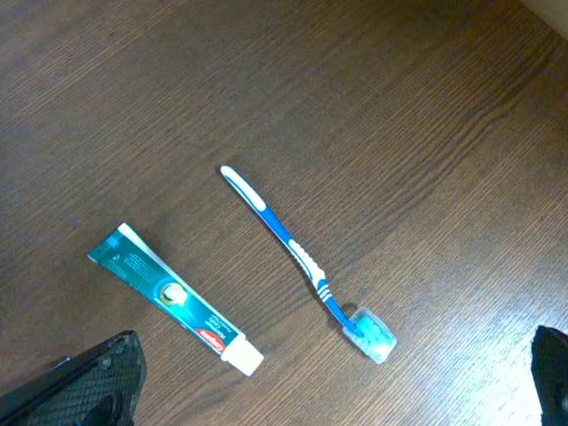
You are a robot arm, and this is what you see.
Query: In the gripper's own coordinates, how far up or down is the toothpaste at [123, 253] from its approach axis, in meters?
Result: It's 0.071 m down.
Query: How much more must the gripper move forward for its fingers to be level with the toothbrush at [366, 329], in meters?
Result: Around 0.141 m forward.
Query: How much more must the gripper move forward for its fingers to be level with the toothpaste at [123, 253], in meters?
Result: Around 0.166 m forward.
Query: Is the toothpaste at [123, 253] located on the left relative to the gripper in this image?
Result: Yes.
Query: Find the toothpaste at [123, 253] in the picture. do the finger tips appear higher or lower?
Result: In the picture, the finger tips appear lower than the toothpaste at [123, 253].
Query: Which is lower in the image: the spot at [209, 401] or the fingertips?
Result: In the image, the spot at [209, 401] appears lower than the fingertips.
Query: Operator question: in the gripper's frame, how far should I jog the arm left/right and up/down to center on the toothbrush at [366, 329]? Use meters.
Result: Shift 0.027 m right and 0.117 m down.
